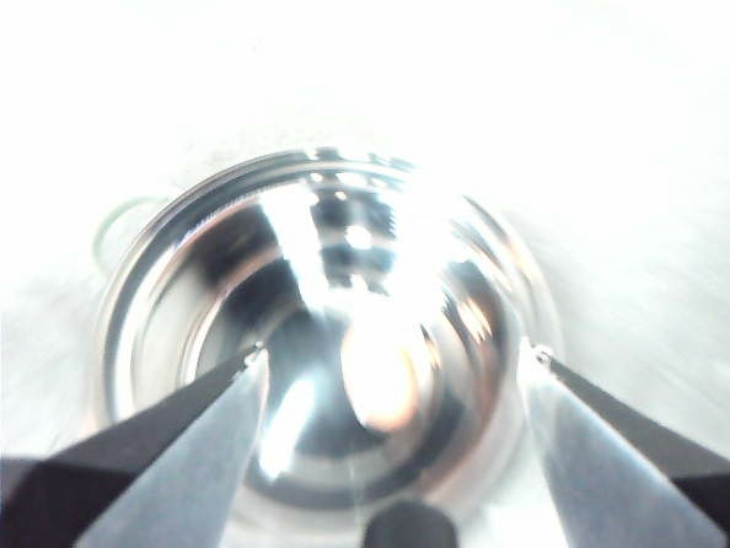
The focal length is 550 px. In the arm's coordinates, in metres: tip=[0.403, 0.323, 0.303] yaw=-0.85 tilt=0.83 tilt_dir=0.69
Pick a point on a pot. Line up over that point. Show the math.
Pot: at (130, 304)
Going straight down, the gripper lands at: (381, 464)
Error right in the image: about -0.132 m
Error up in the image: about 0.064 m
Image right, in the arm's axes = (cos(yaw), sin(yaw)) = (cos(-0.85), sin(-0.85)) = (0.660, -0.751)
Image up, in the arm's axes = (-sin(yaw), cos(yaw)) = (0.751, 0.660)
Move = error right * image right + error up * image up = -0.132 * (0.660, -0.751) + 0.064 * (0.751, 0.660) = (-0.039, 0.141) m
Goal = tip + move = (0.403, 0.323) + (-0.039, 0.141) = (0.364, 0.464) m
Length of the move = sqrt((-0.039)^2 + 0.141^2) = 0.146 m
Already lined up (within 0.02 m)? 0.146 >= 0.02, so no
